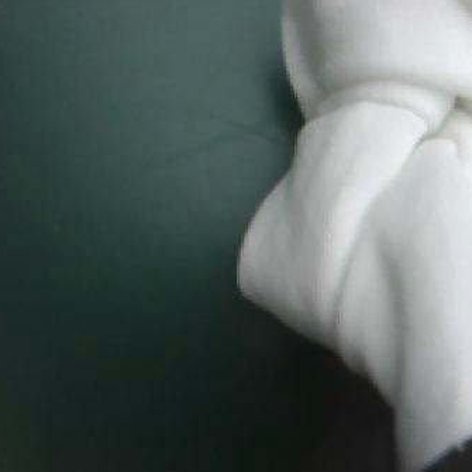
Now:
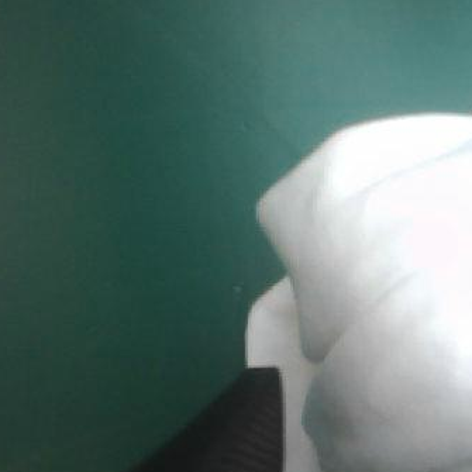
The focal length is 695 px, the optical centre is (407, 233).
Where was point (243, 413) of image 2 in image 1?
on the gripper
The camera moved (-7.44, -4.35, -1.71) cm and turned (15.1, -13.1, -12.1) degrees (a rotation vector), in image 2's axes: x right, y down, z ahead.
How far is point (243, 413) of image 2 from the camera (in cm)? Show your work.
Match in image 1: it moves with the camera, so can't triangulate
Depth by eye: about 9.7 cm
